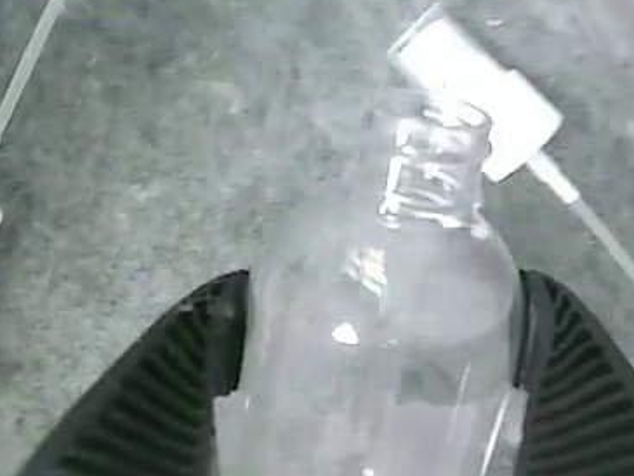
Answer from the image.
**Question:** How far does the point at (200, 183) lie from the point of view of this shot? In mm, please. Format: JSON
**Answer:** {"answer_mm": 204}

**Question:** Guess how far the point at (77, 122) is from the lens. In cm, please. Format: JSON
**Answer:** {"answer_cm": 20.2}

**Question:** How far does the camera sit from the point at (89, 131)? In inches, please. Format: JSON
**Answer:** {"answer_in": 8.0}

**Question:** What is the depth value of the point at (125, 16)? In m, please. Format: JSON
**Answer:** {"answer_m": 0.195}

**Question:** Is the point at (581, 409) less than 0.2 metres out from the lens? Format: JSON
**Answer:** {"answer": true}

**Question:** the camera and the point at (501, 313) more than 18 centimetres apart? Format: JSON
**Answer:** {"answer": false}

